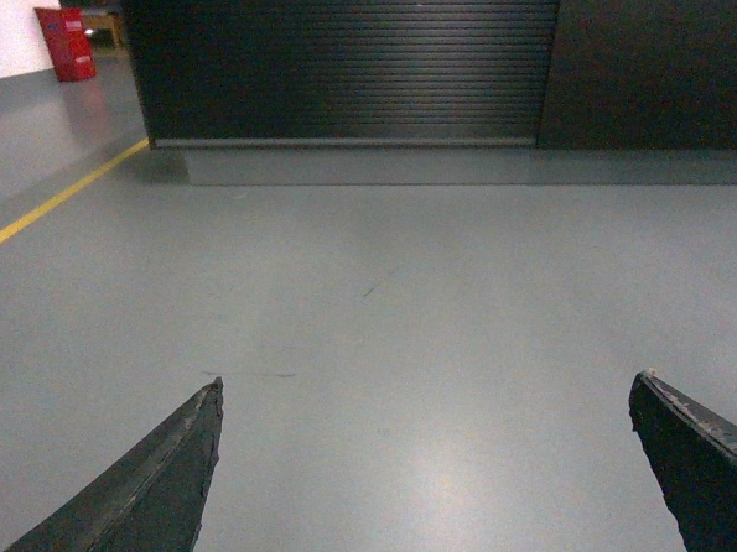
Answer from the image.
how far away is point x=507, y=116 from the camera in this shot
1.64 m
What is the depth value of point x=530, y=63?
1.56 m
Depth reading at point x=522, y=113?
1.64 m
